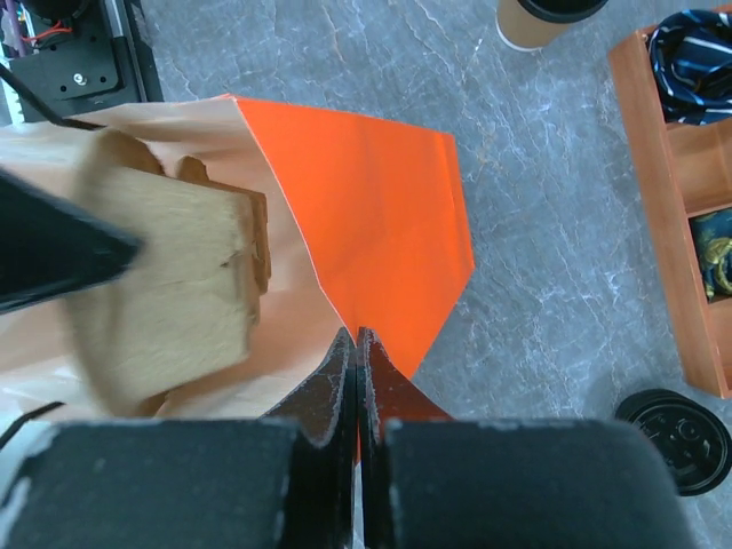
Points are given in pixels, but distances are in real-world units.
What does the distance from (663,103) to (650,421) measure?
29.6cm

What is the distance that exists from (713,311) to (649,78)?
9.49 inches

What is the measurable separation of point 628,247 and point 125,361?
1.528 ft

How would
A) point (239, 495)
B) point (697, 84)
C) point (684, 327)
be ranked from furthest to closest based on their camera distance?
point (684, 327) > point (697, 84) > point (239, 495)

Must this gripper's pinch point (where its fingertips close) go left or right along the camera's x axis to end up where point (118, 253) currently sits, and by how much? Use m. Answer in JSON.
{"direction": "left", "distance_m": 0.070}

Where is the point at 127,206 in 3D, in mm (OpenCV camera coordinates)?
(-73, -21, 138)

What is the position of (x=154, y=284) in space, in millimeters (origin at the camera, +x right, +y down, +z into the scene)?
(-68, 3, 145)

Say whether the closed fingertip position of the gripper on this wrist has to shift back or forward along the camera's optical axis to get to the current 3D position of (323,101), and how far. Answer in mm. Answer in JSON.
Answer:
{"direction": "forward", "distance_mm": 295}

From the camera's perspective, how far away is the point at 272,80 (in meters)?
0.44

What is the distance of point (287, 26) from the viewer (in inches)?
17.35

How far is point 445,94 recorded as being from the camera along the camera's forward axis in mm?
443

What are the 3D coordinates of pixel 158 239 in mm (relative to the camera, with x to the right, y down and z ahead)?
(-66, -12, 143)

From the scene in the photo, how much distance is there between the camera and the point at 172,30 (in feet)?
1.45

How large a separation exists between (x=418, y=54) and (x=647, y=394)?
0.41 m

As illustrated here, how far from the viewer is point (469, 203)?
1.471ft

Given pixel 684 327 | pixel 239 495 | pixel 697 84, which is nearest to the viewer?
pixel 239 495

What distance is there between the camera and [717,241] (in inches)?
15.58

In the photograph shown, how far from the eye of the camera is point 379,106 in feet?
1.46

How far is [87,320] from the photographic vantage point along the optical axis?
133mm

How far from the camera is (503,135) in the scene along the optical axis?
445 millimetres

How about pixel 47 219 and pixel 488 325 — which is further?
pixel 488 325

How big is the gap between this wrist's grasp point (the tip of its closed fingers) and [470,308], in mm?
325

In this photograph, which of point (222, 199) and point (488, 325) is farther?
point (488, 325)

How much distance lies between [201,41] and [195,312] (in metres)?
0.39

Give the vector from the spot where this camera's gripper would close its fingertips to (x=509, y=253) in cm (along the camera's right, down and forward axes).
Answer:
(14.9, -4.3, 30.2)

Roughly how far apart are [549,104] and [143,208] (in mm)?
423

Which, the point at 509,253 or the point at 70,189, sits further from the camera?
the point at 509,253
